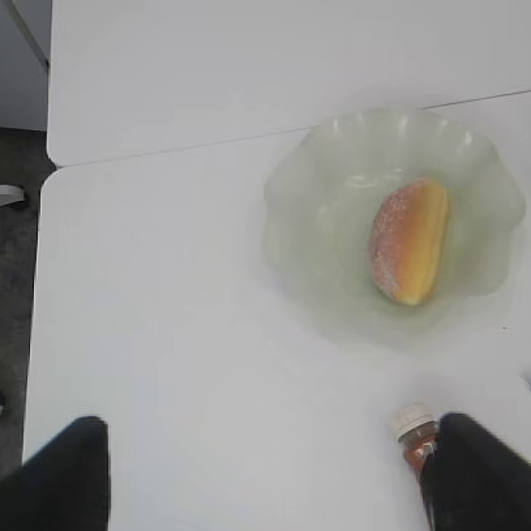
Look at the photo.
I need the 3D location of the bread in the camera's coordinate frame (x right, y down, z forward). What is it in centimeters?
[12.6, -6.1, 53.2]
